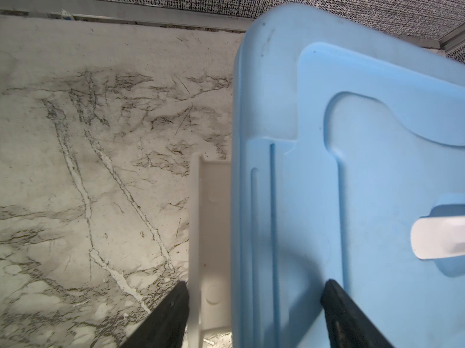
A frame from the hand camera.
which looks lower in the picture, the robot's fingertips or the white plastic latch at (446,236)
the robot's fingertips
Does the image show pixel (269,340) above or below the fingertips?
below
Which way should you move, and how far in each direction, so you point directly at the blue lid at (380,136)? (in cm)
right 7.4 and up 5.8
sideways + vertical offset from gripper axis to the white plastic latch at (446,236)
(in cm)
right 12.1 and up 0.3
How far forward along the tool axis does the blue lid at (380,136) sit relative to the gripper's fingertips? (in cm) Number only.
5.1
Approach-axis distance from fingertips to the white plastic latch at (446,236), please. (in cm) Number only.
3.2
